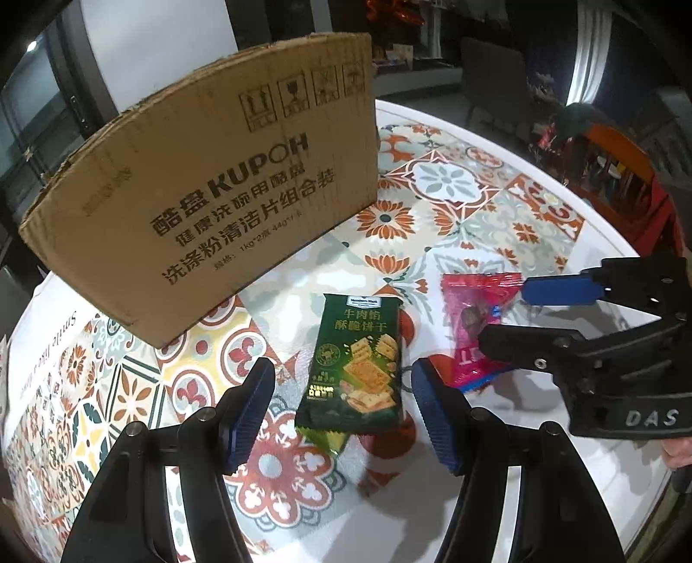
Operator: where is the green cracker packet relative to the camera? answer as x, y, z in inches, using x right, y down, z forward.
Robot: (0.3, 1.5, 5.4)
